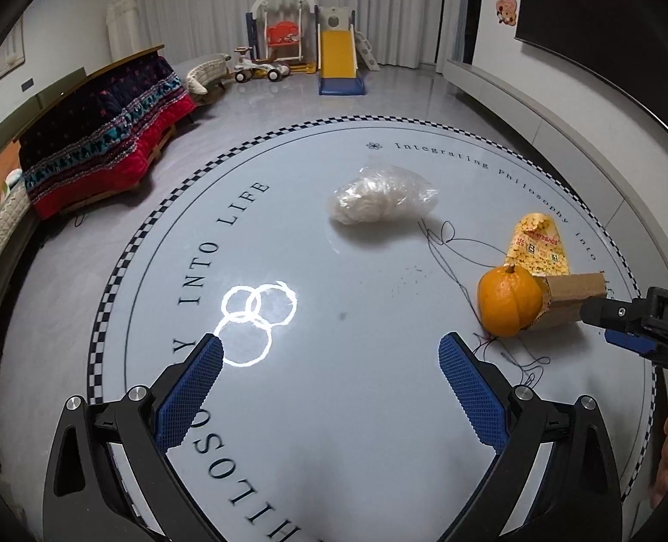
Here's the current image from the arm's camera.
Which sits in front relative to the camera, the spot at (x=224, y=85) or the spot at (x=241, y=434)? The nearer one is the spot at (x=241, y=434).
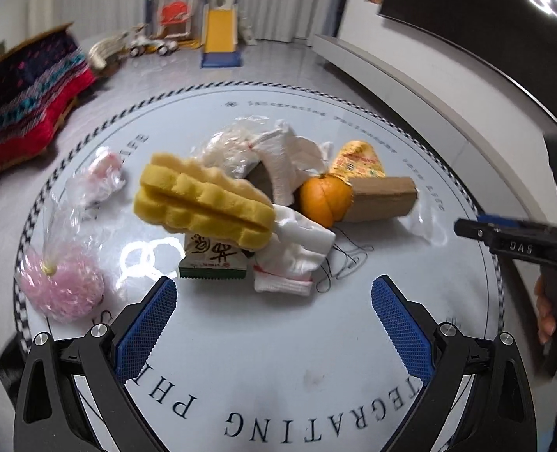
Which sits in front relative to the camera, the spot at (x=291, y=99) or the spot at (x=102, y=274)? The nearer one is the spot at (x=102, y=274).
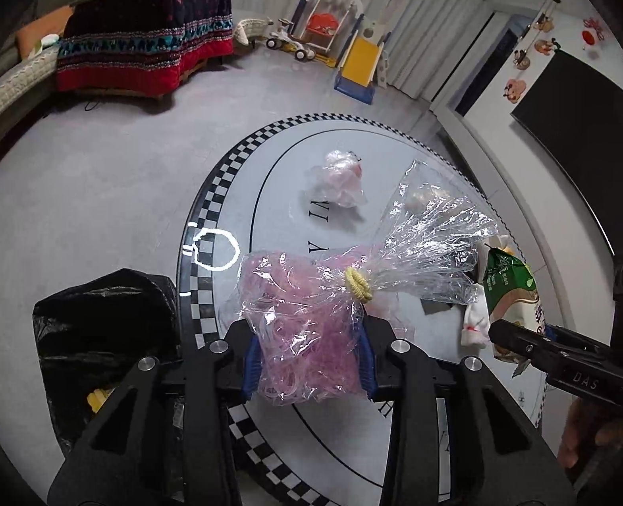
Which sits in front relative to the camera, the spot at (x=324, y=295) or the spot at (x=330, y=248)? The nearer one is the spot at (x=324, y=295).
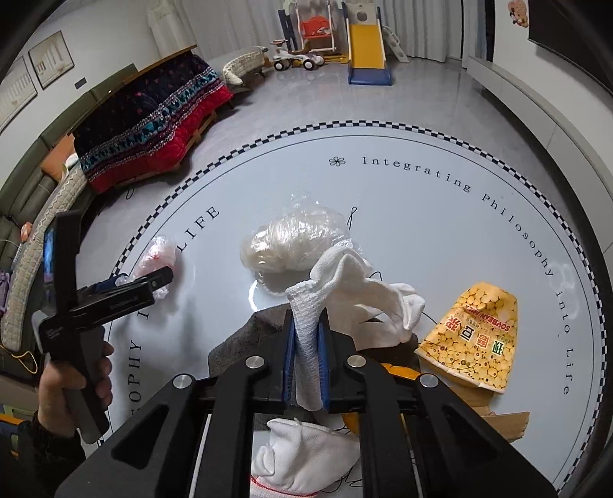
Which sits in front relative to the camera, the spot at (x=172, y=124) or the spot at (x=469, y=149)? The nearer one is the spot at (x=469, y=149).
